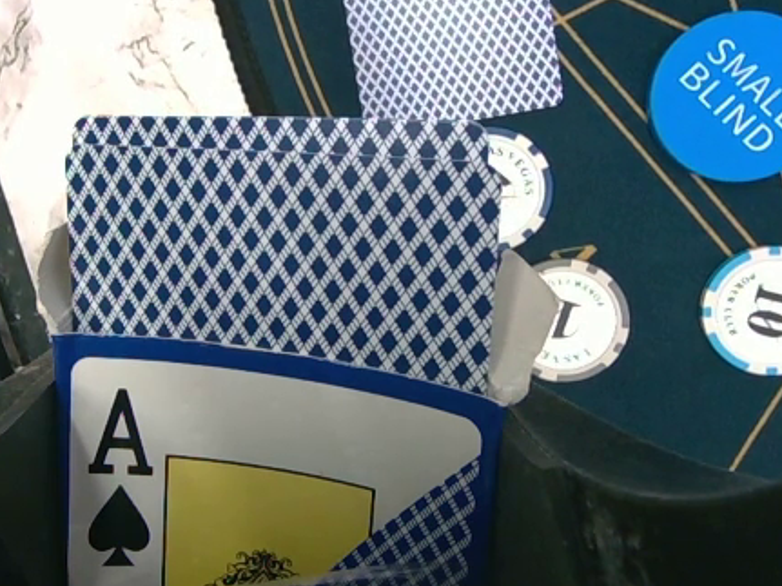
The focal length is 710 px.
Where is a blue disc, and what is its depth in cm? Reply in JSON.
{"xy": [741, 91], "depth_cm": 21.0}
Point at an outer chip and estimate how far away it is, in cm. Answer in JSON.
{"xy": [773, 300], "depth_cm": 21.6}
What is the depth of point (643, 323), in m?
0.225
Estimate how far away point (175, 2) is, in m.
0.246
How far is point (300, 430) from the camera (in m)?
0.098
